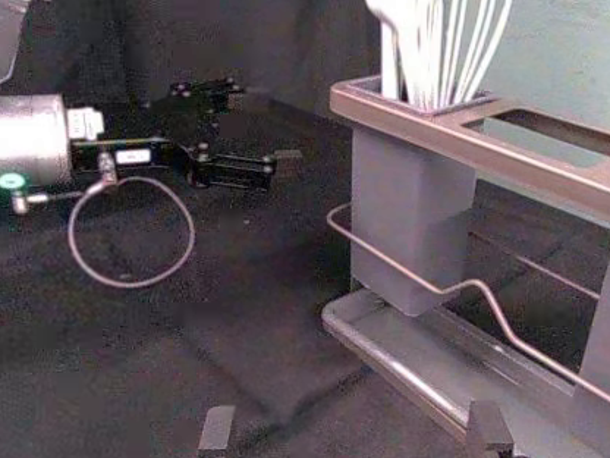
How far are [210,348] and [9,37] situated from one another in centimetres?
21.3

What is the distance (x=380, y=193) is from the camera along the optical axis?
12.35 inches

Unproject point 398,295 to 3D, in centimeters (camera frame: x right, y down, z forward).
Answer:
(5.4, 3.8, 33.3)

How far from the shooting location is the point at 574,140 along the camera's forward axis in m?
0.257

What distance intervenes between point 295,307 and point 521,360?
152 mm

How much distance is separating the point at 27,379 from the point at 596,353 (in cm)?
31.4

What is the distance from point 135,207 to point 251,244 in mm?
130

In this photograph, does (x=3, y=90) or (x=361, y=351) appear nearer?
(x=361, y=351)

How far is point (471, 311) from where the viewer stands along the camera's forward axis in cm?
40.6

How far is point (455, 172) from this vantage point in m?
0.299

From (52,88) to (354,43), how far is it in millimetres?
451

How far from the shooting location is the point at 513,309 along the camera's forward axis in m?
0.413

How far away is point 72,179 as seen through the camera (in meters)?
0.364

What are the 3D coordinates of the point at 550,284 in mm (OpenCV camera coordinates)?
(187, 42, 438)

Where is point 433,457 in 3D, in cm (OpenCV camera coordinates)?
(6.6, 11.7, 29.9)

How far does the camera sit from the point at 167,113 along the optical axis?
1.276 ft

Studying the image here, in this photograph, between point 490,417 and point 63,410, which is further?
point 63,410

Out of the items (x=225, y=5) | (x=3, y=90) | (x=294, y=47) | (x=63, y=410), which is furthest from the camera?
(x=294, y=47)

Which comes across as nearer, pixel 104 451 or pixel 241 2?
pixel 104 451

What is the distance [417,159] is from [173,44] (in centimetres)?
62.6

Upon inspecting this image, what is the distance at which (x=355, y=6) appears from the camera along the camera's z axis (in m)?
0.877

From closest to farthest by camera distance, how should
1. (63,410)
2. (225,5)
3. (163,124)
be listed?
(63,410), (163,124), (225,5)

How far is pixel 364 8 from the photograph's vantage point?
0.880m
